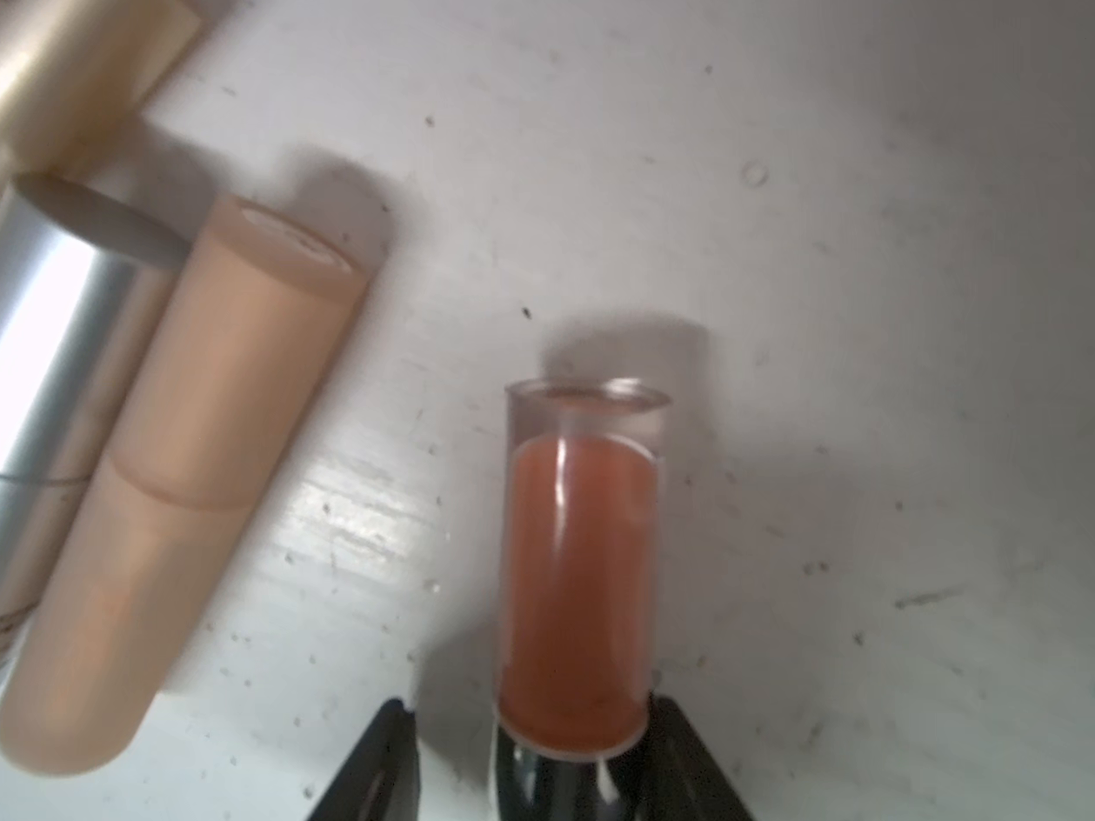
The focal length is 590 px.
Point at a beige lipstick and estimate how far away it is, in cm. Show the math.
Position in the image: (190, 492)
Endpoints: (55, 775), (298, 228)
Size in pixels = √((298 - 55)² + (775 - 228)²) = 599 px
Actual size ≈ 8.3 cm
Distance = focal length · actual size / size in pixels = 590 · 8.3 / 599 = 8.2 cm
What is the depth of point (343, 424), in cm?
9.1
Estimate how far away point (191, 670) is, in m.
0.101
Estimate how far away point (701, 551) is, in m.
0.093
